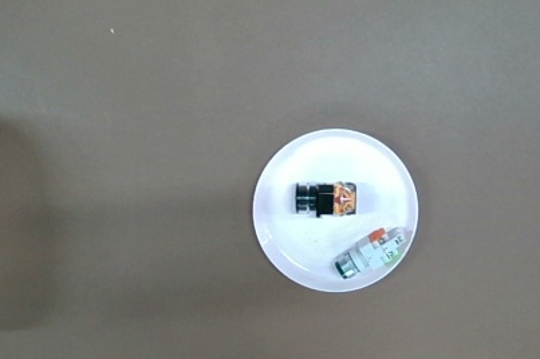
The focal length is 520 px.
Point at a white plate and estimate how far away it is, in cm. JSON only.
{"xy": [300, 253], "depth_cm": 60.5}
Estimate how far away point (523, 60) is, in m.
0.558
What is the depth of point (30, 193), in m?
0.599
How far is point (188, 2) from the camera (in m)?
0.550
